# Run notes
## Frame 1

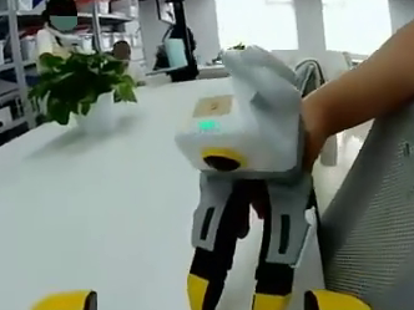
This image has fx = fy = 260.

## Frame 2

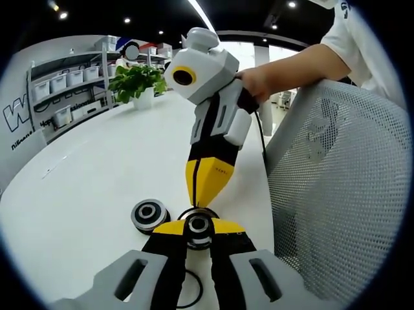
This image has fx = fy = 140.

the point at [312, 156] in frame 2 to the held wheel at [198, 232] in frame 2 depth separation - 0.033 m.
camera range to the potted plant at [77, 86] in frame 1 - 0.710 m.
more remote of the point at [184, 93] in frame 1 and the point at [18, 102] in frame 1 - The point at [18, 102] in frame 1.
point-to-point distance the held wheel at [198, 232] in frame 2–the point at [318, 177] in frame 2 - 0.155 m.
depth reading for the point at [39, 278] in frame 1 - 0.240 m.
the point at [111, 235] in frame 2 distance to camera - 0.115 m.
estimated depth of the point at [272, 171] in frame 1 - 0.162 m.
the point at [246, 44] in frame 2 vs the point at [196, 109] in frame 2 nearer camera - The point at [196, 109] in frame 2.
